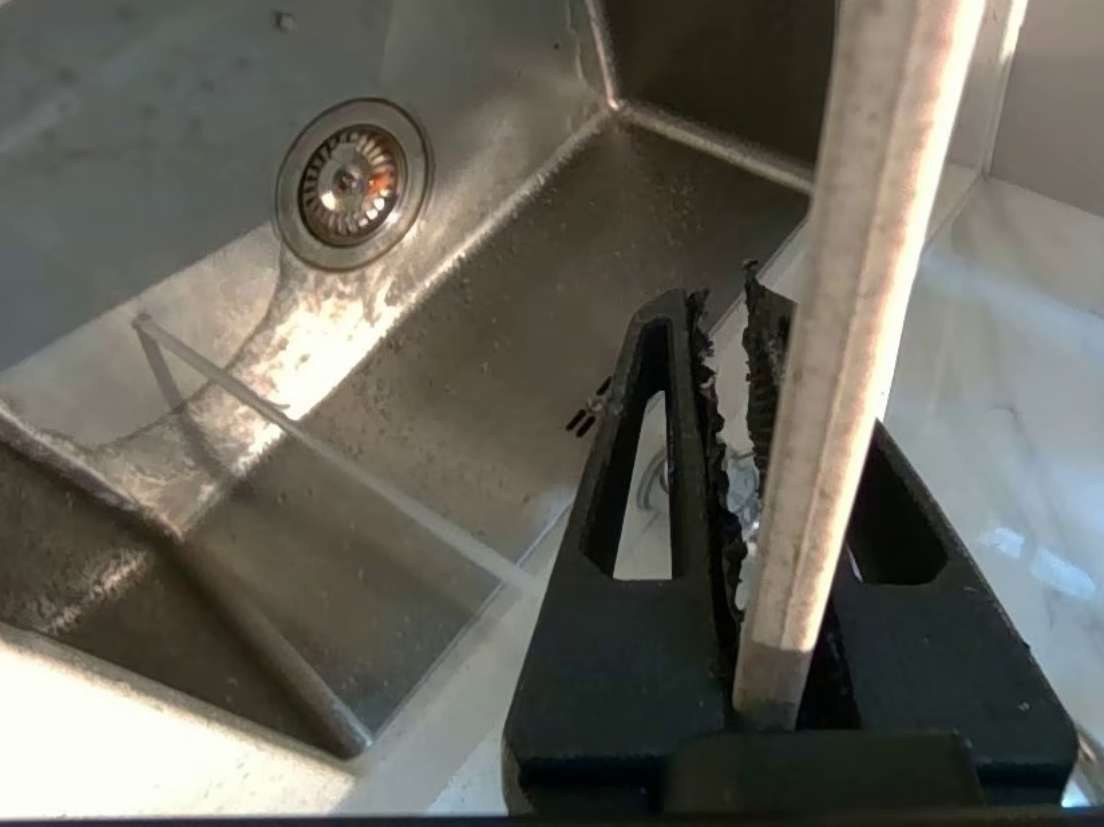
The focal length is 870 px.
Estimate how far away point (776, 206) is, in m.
0.653
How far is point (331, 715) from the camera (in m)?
0.486
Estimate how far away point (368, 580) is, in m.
0.533
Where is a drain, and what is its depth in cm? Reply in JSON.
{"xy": [353, 173], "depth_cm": 55.0}
